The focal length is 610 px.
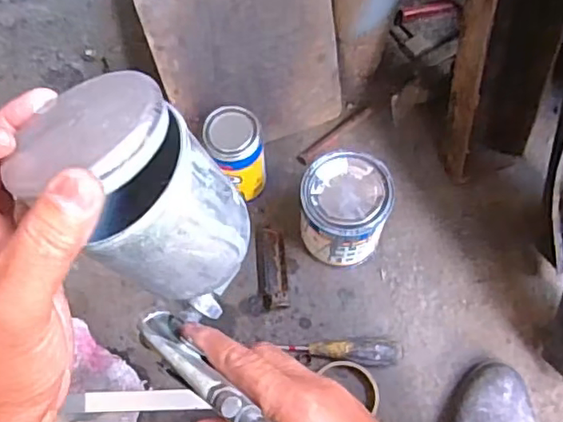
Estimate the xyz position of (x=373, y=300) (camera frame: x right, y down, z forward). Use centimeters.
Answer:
(11.9, 11.7, 78.4)

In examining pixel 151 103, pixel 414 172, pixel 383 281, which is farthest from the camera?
pixel 414 172

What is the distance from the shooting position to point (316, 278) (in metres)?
0.796

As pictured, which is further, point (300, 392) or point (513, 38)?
point (513, 38)

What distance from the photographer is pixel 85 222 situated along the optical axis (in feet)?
0.758

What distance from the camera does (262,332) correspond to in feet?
2.525

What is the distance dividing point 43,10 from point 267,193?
35.7cm

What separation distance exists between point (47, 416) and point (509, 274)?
0.675 metres

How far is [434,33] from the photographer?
3.096 feet

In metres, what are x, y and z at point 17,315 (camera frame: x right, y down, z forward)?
(-0.099, 0.039, 0.224)

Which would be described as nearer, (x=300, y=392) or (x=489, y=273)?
(x=300, y=392)

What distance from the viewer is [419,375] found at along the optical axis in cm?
74.6

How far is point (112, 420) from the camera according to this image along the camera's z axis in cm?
70.4

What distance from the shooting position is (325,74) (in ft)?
2.706

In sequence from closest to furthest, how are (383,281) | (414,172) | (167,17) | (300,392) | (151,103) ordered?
1. (151,103)
2. (300,392)
3. (167,17)
4. (383,281)
5. (414,172)

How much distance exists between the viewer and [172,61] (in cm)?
74.6

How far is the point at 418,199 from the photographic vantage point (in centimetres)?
84.1

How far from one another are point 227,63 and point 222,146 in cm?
11.4

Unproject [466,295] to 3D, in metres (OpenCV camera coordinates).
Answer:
(0.241, 0.112, 0.789)

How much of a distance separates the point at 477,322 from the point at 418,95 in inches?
12.25

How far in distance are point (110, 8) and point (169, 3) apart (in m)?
0.107

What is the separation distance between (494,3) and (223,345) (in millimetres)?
475
